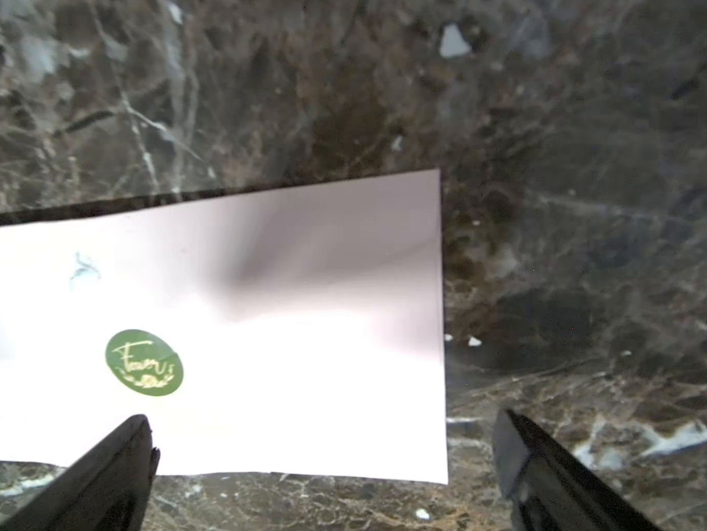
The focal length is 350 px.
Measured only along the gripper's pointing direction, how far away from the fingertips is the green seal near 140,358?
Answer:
About 3.6 centimetres.
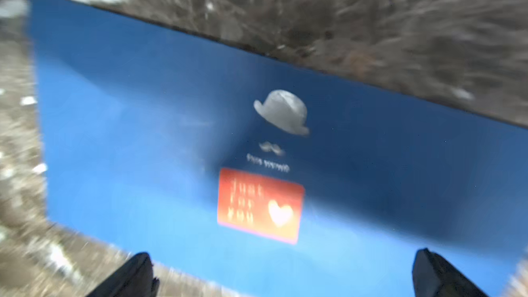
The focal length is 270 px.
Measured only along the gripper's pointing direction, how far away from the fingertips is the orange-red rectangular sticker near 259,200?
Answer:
About 2.6 centimetres.
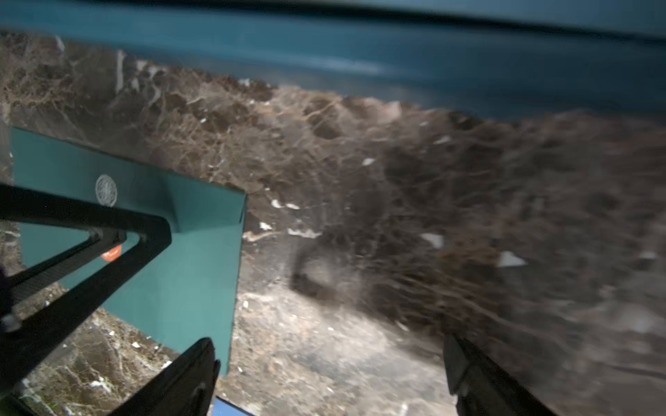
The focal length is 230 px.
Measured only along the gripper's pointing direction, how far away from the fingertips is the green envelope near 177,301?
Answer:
About 4.8 centimetres.
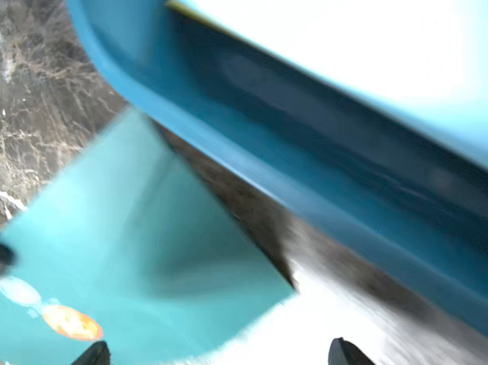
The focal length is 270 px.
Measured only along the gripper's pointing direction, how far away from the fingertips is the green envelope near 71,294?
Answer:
About 2.7 centimetres.
